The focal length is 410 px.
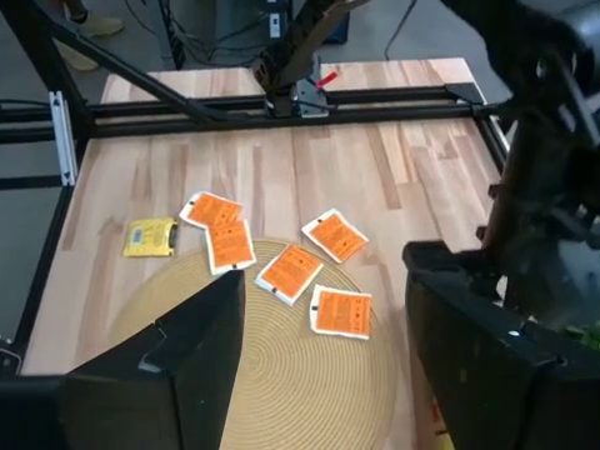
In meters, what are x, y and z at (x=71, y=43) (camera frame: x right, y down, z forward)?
(-0.336, -0.268, 0.585)

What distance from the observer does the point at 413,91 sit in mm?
790

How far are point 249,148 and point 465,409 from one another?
2.236 feet

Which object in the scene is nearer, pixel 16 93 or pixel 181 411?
pixel 181 411

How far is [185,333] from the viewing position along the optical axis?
0.069 m

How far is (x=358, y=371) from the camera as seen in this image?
0.511 meters

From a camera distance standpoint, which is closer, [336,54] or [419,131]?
[419,131]

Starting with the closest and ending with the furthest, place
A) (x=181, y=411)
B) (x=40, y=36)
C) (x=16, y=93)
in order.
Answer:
1. (x=181, y=411)
2. (x=40, y=36)
3. (x=16, y=93)

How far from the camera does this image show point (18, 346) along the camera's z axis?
51.8cm

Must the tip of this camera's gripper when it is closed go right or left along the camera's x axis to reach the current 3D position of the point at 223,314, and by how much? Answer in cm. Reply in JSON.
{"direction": "left", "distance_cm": 2.4}

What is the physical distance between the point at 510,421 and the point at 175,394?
0.176 ft

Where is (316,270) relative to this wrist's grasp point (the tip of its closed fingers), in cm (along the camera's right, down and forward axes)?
(1.5, 4.8, 47.7)

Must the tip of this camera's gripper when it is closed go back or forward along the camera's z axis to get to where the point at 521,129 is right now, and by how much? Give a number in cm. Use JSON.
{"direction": "forward", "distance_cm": 16.9}

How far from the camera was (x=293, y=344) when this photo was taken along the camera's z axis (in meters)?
0.530

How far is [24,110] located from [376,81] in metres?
0.688

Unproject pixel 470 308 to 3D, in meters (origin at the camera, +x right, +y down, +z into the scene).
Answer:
(0.035, 0.017, 0.083)

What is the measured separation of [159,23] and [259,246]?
1423 millimetres

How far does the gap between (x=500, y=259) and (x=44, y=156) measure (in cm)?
205.4

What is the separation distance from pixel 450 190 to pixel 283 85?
330 millimetres

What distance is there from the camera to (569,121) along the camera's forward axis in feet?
0.793

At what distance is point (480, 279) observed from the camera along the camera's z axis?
33.5 centimetres

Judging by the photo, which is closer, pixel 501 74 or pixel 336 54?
pixel 501 74

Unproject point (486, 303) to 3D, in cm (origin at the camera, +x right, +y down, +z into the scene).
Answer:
(4.0, 1.7, 8.7)

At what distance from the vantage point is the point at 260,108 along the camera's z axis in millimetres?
770

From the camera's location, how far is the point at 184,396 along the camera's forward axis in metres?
0.061

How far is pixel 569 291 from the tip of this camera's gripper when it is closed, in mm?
248

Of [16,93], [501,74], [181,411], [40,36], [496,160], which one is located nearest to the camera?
[181,411]
